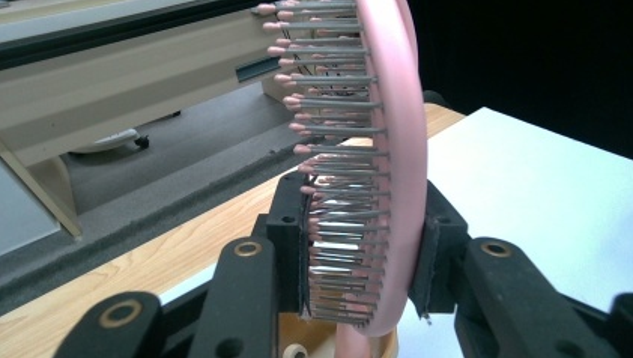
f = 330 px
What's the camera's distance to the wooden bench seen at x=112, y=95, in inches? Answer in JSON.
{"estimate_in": 43.7}
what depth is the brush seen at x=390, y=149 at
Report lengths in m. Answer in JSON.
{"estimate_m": 0.073}
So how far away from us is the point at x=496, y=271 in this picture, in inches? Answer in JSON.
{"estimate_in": 2.5}
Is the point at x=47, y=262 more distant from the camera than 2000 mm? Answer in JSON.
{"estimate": false}
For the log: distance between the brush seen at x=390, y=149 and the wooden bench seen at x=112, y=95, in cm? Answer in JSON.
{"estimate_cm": 129.0}
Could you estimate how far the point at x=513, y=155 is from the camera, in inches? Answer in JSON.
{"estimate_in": 15.0}
